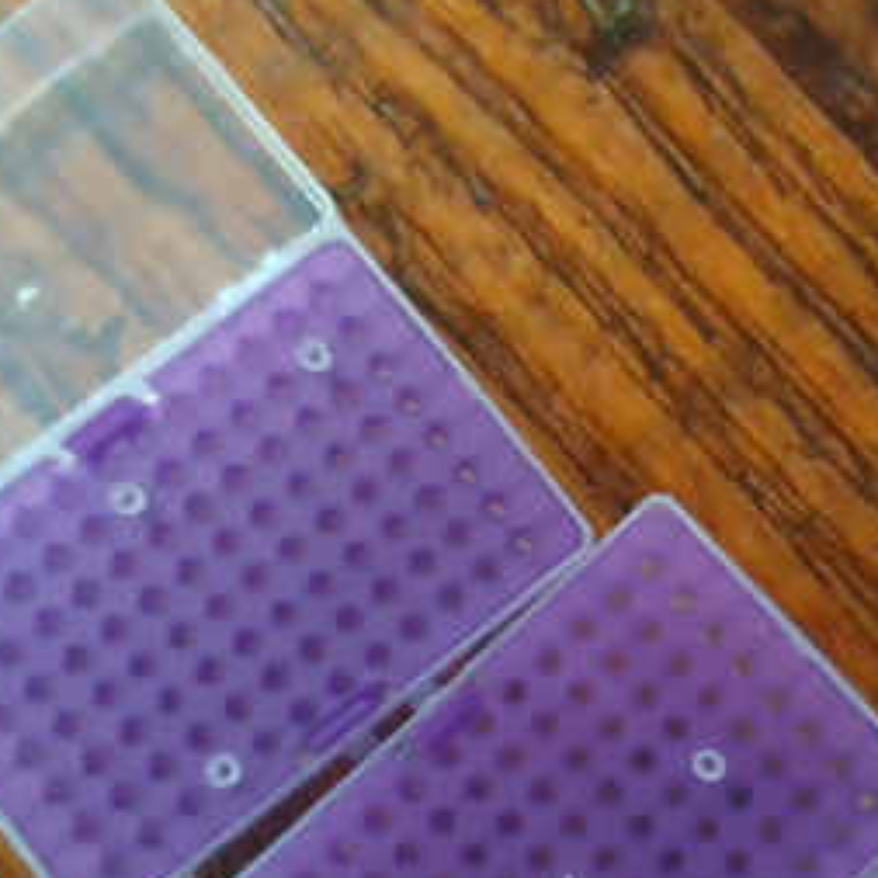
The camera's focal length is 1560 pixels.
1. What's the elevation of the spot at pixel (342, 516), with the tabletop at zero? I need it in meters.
0.045
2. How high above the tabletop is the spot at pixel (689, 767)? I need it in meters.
0.045
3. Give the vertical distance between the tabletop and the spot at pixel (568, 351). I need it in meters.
0.000
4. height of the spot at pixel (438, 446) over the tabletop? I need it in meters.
0.045
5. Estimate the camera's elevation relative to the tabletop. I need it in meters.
0.343
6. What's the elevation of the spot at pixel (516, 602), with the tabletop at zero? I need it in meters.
0.044
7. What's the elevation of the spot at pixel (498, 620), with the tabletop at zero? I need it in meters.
0.044
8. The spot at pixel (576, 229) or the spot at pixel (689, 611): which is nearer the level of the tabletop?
spot at pixel (576, 229)
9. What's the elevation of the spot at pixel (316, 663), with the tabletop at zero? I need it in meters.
0.045
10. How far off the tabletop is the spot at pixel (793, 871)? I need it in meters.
0.046
